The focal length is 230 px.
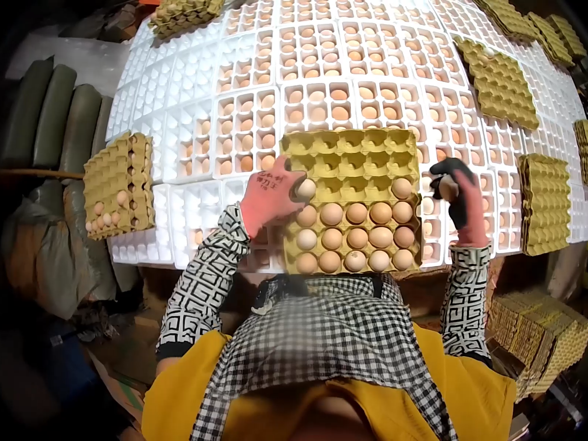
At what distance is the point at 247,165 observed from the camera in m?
0.57

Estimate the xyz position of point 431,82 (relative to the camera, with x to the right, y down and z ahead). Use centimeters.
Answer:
(36.8, -37.6, 43.7)

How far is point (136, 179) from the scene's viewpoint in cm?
51.5

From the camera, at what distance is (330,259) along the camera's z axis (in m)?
0.43

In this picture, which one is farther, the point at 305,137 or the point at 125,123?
the point at 125,123

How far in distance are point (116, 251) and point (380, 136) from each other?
0.92 m

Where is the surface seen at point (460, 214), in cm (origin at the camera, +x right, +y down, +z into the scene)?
(25.7, -1.1, 28.0)

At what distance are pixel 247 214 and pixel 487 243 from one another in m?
0.39

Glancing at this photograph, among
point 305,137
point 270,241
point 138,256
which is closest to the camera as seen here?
point 305,137

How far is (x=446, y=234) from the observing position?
1.516 ft

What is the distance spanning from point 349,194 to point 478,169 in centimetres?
37.9

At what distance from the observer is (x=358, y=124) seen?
1.600ft

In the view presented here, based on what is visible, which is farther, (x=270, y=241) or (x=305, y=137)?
(x=270, y=241)

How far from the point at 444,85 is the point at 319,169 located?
454mm

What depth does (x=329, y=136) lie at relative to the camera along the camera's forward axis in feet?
1.45

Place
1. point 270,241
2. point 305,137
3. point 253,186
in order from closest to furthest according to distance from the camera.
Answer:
point 253,186, point 305,137, point 270,241

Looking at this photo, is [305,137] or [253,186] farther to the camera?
[305,137]

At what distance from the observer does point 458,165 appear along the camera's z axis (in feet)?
0.85

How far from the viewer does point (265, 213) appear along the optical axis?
1.172ft

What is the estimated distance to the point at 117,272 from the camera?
1021 millimetres

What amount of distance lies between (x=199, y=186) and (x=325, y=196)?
0.34 meters

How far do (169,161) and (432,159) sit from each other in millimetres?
713

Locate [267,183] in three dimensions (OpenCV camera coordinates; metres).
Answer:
(-0.043, -0.059, 0.360)
